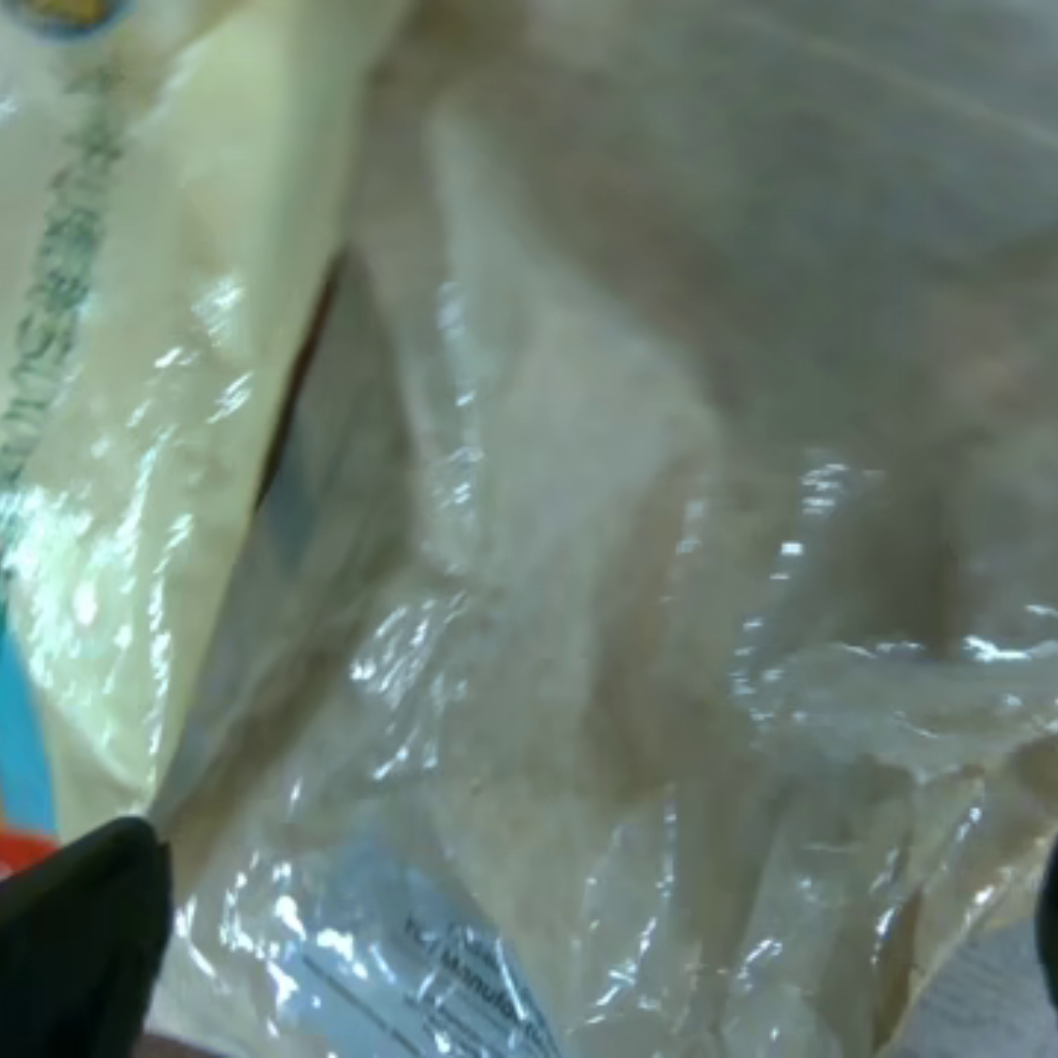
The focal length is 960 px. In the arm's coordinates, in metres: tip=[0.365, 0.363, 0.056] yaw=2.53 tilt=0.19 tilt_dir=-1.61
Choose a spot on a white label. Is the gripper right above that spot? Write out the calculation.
White label: at (404, 971)
Where the gripper would land: (625, 730)
Error right in the picture ≈ -0.033 m
Error up in the picture ≈ -0.045 m
Picture right, in the arm's axes = (cos(yaw), sin(yaw)) = (cos(2.53), sin(2.53)) = (-0.819, 0.574)
Picture up, in the arm's axes = (-sin(yaw), cos(yaw)) = (-0.574, -0.819)
Move = error right * picture right + error up * picture up = -0.033 * (-0.819, 0.574) + (-0.045) * (-0.574, -0.819) = (0.053, 0.018) m
Goal = tip + move = (0.365, 0.363) + (0.053, 0.018) = (0.418, 0.381) m
Distance to move = sqrt(0.053^2 + 0.018^2) = 0.056 m
Lined up (within 0.02 m)? 0.056 >= 0.02, so no
